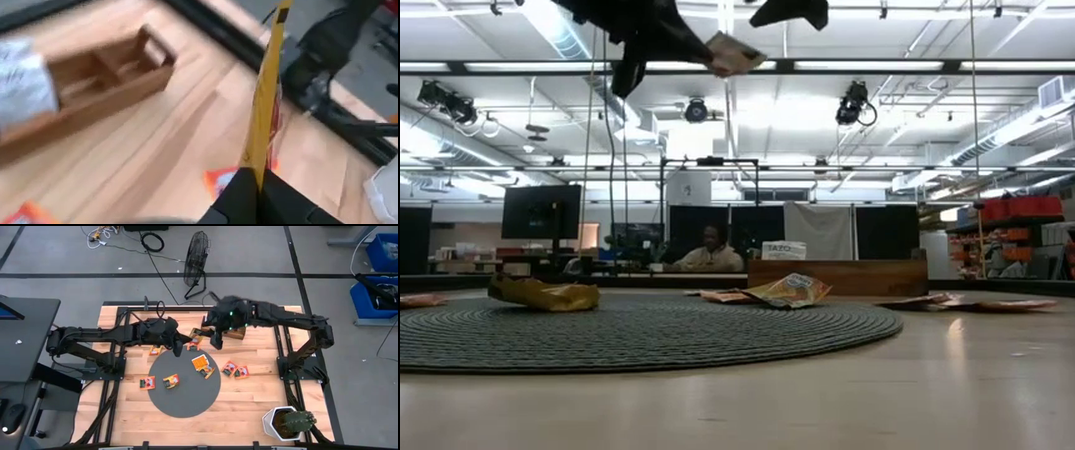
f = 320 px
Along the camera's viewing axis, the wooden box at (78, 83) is 425 millimetres out.
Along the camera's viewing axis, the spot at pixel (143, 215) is 354 millimetres out.
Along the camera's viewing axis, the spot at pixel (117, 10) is 566 millimetres out.
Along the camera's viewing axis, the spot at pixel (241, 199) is 78 millimetres out.
